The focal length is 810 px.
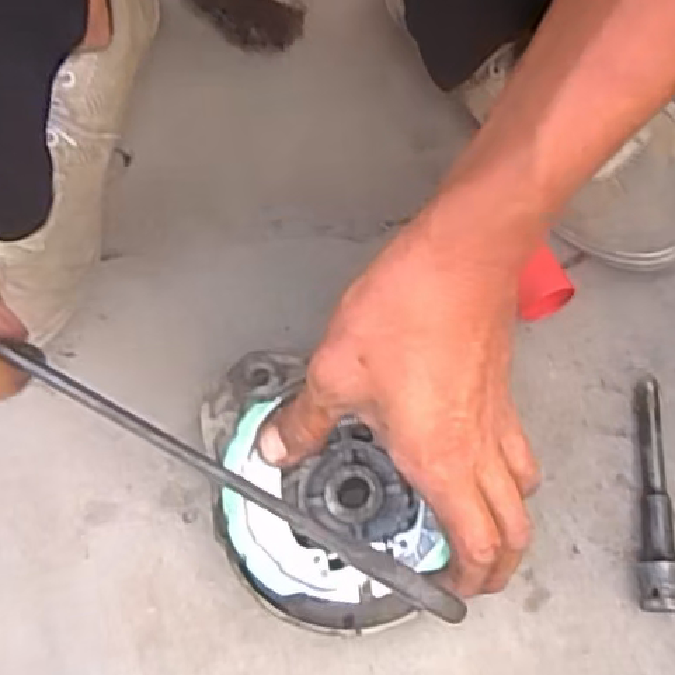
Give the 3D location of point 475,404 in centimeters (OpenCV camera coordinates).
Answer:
(5.8, 2.8, 33.1)

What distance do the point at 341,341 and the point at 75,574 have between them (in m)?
0.21

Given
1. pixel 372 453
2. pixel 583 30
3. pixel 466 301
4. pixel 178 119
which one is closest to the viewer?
pixel 583 30

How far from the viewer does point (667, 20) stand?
0.831 ft

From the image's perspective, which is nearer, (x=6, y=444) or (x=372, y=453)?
(x=372, y=453)

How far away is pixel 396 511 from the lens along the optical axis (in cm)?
40.0

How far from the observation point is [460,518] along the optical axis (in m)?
0.33

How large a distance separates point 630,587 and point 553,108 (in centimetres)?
25.8

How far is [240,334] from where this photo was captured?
47.8cm

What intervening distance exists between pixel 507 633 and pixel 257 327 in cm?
21.6

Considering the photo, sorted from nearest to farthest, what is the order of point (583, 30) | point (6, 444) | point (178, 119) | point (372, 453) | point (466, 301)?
1. point (583, 30)
2. point (466, 301)
3. point (372, 453)
4. point (6, 444)
5. point (178, 119)

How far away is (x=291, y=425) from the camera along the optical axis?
1.176ft

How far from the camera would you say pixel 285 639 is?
0.41m

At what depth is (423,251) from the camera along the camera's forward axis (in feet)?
1.01

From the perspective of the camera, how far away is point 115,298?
48.9cm

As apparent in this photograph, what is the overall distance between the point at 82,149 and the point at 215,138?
0.09 meters

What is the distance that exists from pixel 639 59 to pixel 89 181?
326mm

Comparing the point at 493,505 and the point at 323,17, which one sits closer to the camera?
the point at 493,505

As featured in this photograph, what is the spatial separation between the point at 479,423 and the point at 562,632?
0.463ft

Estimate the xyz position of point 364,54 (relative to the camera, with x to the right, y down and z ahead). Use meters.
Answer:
(0.020, -0.191, 0.546)

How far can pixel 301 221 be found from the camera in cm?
50.8

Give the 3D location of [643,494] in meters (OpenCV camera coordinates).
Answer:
(0.163, 0.084, 0.413)
